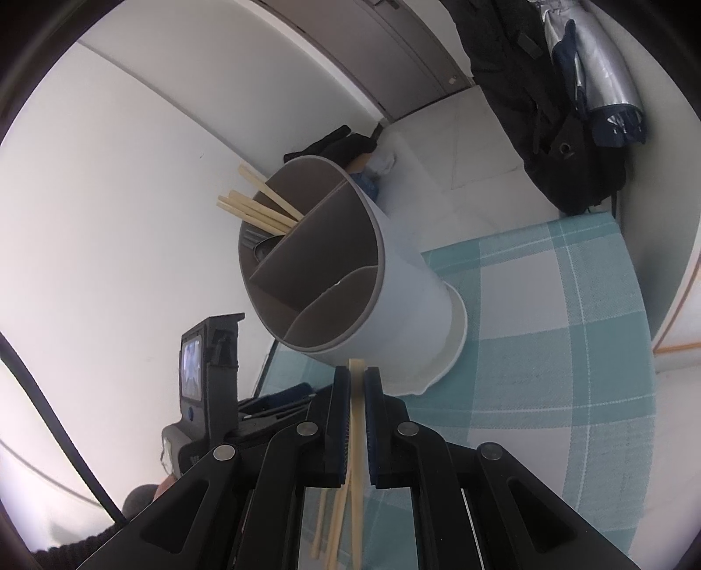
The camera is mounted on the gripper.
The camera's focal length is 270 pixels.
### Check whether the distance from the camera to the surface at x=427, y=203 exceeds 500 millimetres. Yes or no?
Yes

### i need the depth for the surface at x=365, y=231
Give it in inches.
6.9

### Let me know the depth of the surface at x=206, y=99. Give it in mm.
962

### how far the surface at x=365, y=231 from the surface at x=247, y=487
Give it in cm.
15.8

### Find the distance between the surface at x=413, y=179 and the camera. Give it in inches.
50.3

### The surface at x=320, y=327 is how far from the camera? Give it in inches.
6.7

